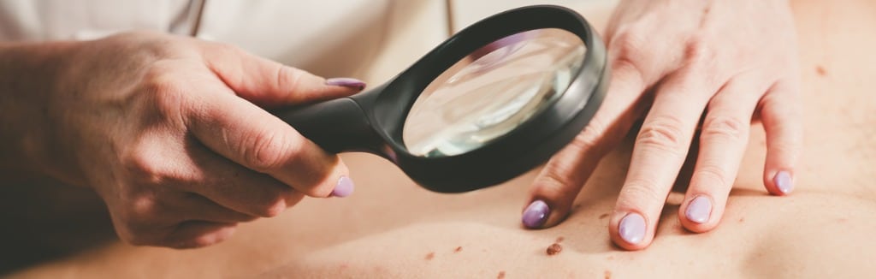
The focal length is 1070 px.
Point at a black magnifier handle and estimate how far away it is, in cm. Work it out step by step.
Location: (332, 125)
Edges: (271, 111), (377, 138)
Size in the image = √((377 - 271)² + (138 - 111)²) = 109 px
Real size ≈ 4.5 cm
Depth = focal length · real size / size in the image = 1070 · 4.5 / 109 = 44.2 cm
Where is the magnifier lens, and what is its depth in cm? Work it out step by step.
Location: (491, 92)
Edges: (405, 144), (581, 40)
Size in the image = √((581 - 405)² + (144 - 40)²) = 204 px
Real size ≈ 8.0 cm
Depth = focal length · real size / size in the image = 1070 · 8.0 / 204 = 42.0 cm
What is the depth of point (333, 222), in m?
0.57
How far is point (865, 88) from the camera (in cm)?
54.2
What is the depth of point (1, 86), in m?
0.55
